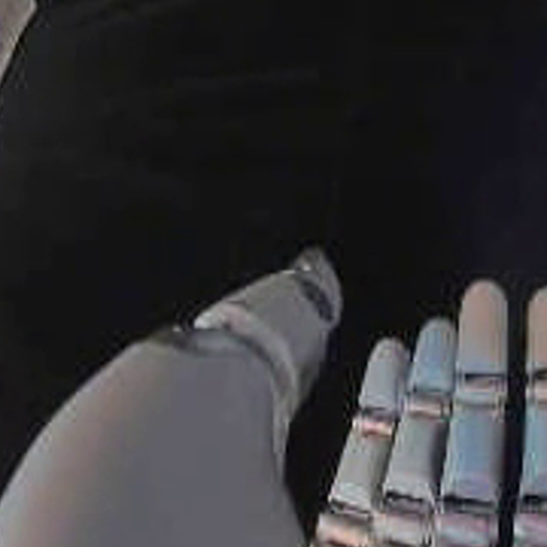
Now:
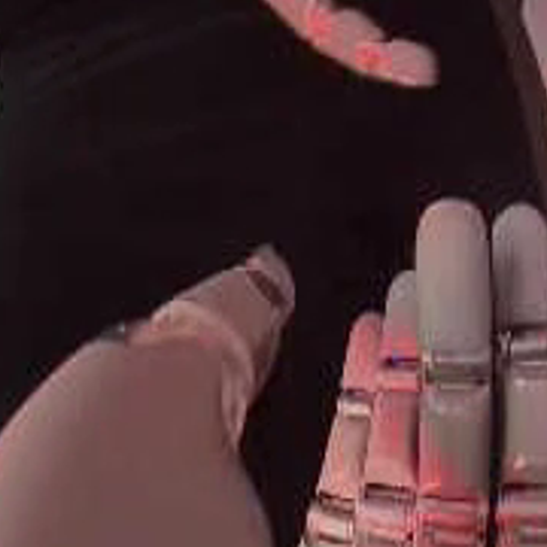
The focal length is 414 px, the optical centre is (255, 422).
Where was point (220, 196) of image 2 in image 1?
[264, 159]
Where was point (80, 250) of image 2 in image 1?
[117, 196]
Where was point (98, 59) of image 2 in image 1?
[147, 2]
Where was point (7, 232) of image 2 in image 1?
[43, 169]
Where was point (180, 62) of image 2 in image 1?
[232, 16]
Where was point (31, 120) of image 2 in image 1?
[75, 57]
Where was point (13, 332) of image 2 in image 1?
[43, 271]
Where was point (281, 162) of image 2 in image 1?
[329, 134]
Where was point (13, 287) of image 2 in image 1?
[46, 225]
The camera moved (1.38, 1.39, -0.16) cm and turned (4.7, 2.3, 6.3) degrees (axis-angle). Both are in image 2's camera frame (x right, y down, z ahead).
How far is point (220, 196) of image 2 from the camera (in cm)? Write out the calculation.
Same point in image 1: (264, 159)
Lens distortion: too large to triangulate
Depth by eye ≈ 65.0 cm
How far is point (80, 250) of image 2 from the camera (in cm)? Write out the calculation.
Same point in image 1: (117, 196)
Lens distortion: too large to triangulate
Depth by eye ≈ 72.2 cm
